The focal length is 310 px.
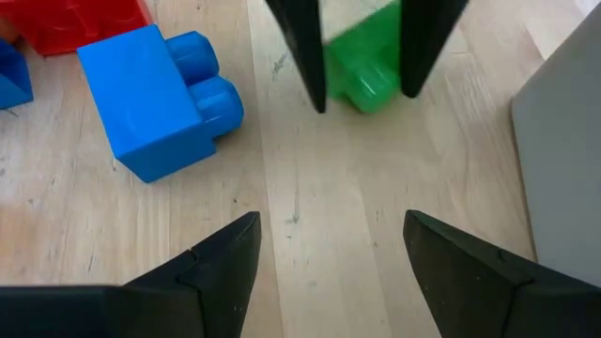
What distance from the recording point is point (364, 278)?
141 millimetres

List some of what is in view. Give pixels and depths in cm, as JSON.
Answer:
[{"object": "blue block", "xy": [154, 99], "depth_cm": 13.4}]

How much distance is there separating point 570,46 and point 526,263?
12.3cm

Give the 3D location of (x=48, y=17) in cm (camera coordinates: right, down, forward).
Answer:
(-13.3, -8.0, 15.8)

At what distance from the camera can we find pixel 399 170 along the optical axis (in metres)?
0.163

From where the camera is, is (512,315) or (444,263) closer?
(512,315)

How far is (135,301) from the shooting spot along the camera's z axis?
0.040 meters

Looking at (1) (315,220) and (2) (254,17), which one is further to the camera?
(2) (254,17)

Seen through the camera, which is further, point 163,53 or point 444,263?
point 163,53

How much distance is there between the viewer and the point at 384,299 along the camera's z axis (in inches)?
5.45

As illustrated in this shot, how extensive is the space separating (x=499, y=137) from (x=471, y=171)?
3.0cm

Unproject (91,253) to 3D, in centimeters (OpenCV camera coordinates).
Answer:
(-9.6, 3.8, 13.8)

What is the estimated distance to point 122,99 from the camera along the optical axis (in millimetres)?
133

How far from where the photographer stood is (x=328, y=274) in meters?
0.141

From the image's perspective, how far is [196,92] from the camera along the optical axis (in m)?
0.139

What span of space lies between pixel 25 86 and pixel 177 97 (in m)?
0.097

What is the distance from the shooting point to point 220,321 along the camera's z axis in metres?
0.069

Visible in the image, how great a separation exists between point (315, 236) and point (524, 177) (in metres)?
0.116
